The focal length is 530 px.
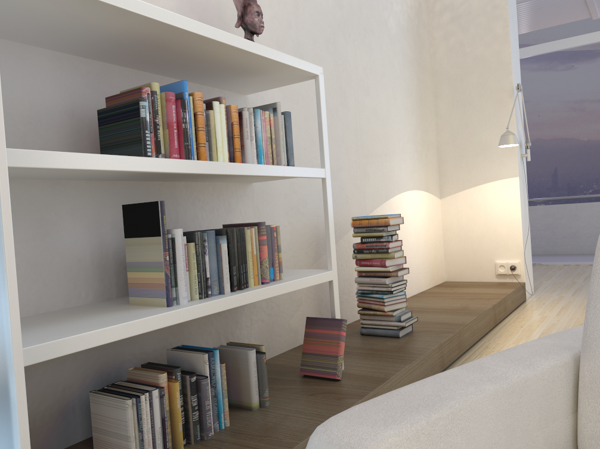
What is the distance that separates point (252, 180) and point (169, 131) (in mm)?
821

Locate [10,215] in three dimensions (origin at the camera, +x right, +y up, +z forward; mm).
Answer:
(-544, 16, 992)

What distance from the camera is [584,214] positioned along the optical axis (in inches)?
300

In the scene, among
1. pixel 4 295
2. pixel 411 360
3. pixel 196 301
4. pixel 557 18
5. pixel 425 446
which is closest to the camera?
pixel 425 446

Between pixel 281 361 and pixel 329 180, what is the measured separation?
95 cm

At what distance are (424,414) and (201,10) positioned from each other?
2.16m

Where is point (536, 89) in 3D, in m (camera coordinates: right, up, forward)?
(5.06, 2.89, 11.33)

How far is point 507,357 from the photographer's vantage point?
3.48 feet

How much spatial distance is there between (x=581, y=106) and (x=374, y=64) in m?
9.42

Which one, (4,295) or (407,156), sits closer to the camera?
(4,295)

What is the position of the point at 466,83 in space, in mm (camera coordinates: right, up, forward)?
(1512, 1284, 4823)

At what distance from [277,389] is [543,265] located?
573 centimetres

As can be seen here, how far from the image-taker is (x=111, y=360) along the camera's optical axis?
1945 millimetres

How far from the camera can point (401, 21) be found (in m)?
4.43

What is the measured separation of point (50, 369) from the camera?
175cm

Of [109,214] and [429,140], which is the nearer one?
[109,214]

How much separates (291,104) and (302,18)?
0.56m

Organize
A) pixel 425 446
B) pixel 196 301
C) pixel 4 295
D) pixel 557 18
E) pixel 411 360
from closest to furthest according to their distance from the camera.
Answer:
pixel 425 446, pixel 4 295, pixel 196 301, pixel 411 360, pixel 557 18

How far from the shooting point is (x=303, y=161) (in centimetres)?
308

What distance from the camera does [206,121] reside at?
1.87 m

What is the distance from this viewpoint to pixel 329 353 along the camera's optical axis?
7.63ft

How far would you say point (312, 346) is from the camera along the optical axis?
2384 mm

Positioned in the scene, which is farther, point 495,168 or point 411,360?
point 495,168
